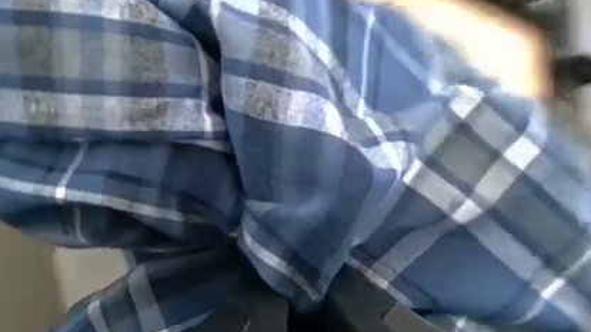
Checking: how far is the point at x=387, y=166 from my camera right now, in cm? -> Its depth is about 8.7 centimeters.
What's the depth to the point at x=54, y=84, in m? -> 0.081 meters from the camera.
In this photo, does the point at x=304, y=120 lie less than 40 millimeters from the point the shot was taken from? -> No
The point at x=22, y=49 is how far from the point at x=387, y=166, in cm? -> I get 6.9 centimeters.
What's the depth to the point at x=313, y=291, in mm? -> 82 millimeters, roughly.
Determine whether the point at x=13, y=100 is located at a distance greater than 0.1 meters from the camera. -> No
